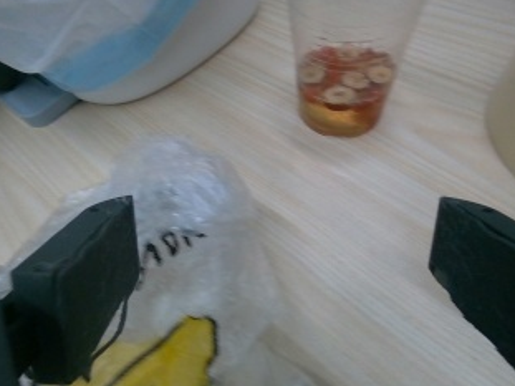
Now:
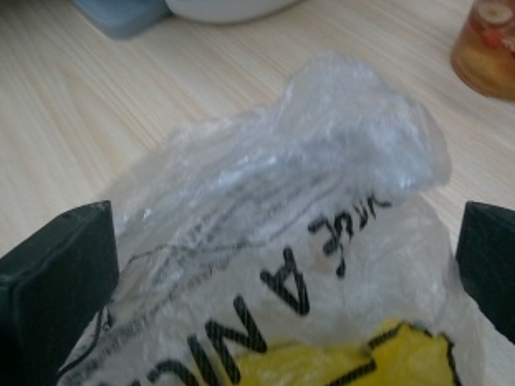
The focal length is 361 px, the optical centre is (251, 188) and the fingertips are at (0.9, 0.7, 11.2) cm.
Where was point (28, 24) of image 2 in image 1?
out of view
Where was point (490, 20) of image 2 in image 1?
[308, 81]
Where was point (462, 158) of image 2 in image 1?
[303, 187]
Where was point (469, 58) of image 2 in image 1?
[304, 109]
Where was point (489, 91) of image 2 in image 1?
[325, 131]
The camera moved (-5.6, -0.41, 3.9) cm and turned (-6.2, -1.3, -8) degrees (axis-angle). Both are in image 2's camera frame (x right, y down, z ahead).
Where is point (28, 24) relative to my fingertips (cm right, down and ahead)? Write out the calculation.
Match in image 1: out of view, so can't triangulate
Estimated depth ≈ 21.0 cm
Right of the camera ≈ -13.1 cm
Down from the camera ≈ -9.7 cm
Offset = (right, down, depth) - fingertips = (-13.1, -9.7, 21.0) - (0.9, 0.7, 11.2) = (-14.0, -10.4, 9.8) cm
Between the fingers? no
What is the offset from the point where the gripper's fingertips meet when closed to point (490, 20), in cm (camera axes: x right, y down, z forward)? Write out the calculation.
Match in image 1: (308, 81)
Lens distortion: small
With the camera's turn undone = (308, 81) rotated by (6.2, 1.3, 8) degrees = (337, 47)
Shift in x = 337 - 490 = -153 px
Pixels from centre = 337 - 251 = 86 px
Depth = (focal length × move right - pixels from centre × move ahead) / shift = (361 × (-5.6) - 86 × 3.9) / (-153) = (-2021.6 - 335.4) / (-153) = -2357 / (-153) = 15.4 cm
Right of the camera = (x - centre x) × depth / focal length = (490 - 251) × 15.4 / 361 = 10.2 cm
Down from the camera = (y - centre y) × depth / focal length = (20 - 188) × 15.4 / 361 = -7.2 cm
Offset = (right, down, depth) - fingertips = (10.2, -7.2, 15.4) - (0.9, 0.7, 11.2) = (9.3, -7.9, 4.2) cm
Between the fingers? no
